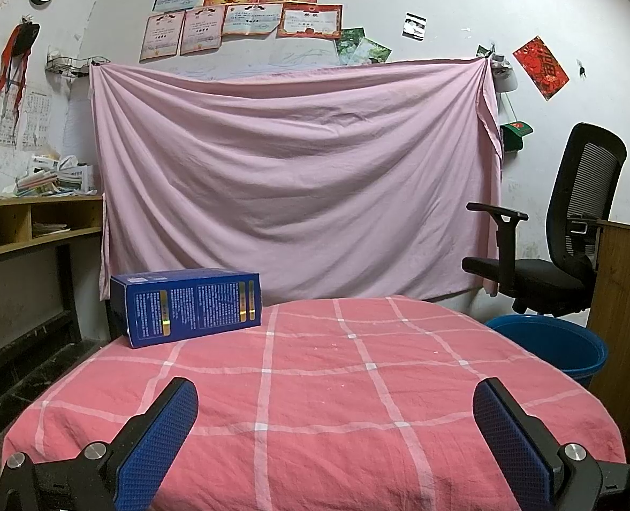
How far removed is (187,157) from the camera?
1176 millimetres

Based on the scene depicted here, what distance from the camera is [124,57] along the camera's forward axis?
115.7 cm

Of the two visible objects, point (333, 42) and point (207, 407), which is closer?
point (207, 407)

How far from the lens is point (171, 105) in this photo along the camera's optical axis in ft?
3.78

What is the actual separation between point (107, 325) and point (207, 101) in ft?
3.58

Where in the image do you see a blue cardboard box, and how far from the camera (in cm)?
(189, 304), 36.5 cm

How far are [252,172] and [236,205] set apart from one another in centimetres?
13.9

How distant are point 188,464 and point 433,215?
133.3cm

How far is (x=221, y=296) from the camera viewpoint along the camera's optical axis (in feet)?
1.30

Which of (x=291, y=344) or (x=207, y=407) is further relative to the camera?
(x=291, y=344)

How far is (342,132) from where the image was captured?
4.025ft

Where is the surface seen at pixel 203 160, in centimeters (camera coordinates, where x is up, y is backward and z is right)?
(37.4, -118.3, -42.9)

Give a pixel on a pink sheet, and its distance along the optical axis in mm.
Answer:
(293, 183), 1234 mm

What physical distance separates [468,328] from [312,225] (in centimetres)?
92.7

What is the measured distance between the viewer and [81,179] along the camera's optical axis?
3.665 ft

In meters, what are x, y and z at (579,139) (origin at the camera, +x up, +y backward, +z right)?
(0.339, -0.633, 0.704)

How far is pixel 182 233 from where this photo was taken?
1212 mm

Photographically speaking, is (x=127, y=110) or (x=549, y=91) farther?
(x=549, y=91)

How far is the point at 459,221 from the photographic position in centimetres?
134.0

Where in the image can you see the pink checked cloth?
(325, 396)
